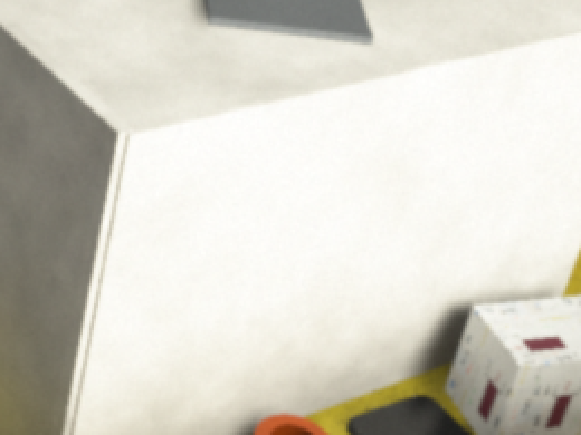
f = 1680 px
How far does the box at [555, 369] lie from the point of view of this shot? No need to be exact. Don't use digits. One thousand one hundred thirty-four millimetres.
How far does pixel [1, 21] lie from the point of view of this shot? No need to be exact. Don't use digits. Nine hundred fifty-two millimetres.
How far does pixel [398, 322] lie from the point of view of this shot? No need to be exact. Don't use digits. One thousand one hundred fifty-seven millimetres.
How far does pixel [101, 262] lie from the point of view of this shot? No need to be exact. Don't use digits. Nine hundred twenty-seven millimetres.
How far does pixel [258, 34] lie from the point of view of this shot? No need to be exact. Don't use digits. One thousand five millimetres.
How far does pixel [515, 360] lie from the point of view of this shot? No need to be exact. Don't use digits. One thousand one hundred twenty-three millimetres.
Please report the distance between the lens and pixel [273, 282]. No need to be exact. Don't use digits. One thousand thirty-seven millimetres.
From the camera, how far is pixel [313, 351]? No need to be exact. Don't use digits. One thousand one hundred nine millimetres.
